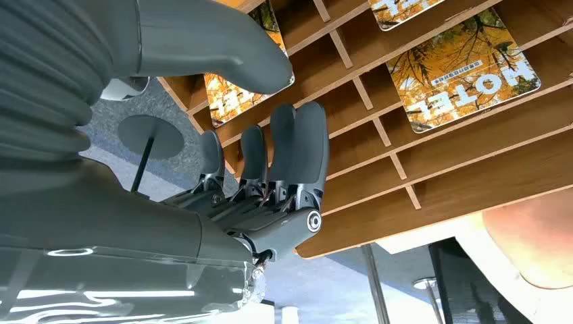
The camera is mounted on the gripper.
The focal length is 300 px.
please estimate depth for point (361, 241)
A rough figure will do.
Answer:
The depth is 167 mm.
